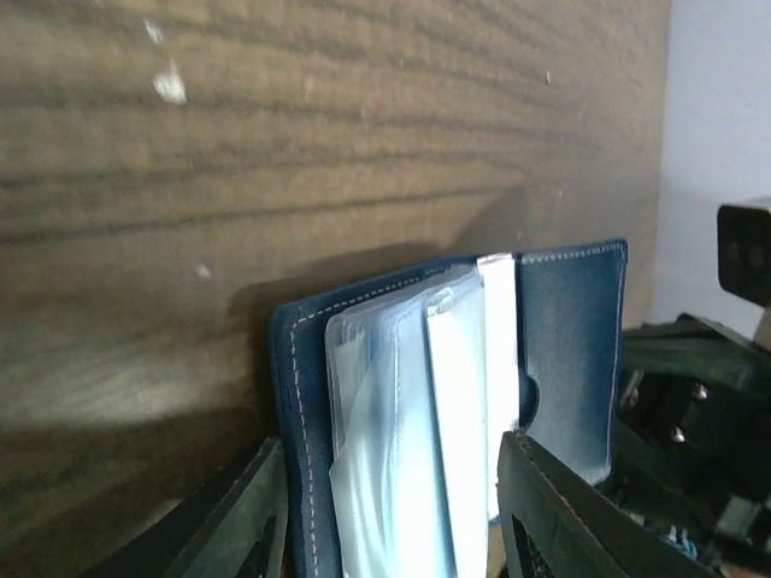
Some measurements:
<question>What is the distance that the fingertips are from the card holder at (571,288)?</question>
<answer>approximately 4.0 inches</answer>
